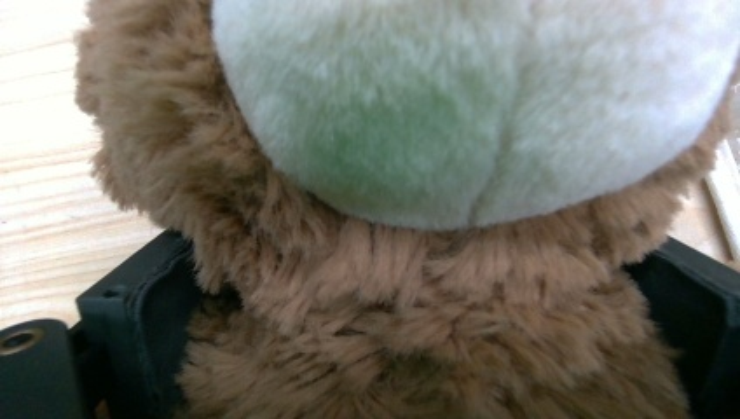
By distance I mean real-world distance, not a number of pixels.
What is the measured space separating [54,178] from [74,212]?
0.016 metres

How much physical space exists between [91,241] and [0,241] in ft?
0.107

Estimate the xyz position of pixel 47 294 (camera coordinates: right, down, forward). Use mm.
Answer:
(-116, 30, 135)

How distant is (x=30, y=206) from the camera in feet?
0.464

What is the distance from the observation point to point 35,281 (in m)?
0.136

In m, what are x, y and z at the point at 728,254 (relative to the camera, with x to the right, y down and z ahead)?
(0.136, 0.017, 0.143)

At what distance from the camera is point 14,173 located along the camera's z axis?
0.144 meters

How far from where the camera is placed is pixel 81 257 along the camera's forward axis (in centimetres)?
13.8

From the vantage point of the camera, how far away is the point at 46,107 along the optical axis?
0.489 ft

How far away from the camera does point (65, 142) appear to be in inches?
5.77

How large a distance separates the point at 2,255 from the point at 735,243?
10.79 inches

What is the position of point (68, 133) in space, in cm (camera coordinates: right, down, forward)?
(-11.8, -3.0, 14.7)

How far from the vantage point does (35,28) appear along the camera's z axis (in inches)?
6.13

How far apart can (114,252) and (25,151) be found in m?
0.055

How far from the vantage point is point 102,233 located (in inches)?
5.52

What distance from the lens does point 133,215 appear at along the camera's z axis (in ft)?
0.465
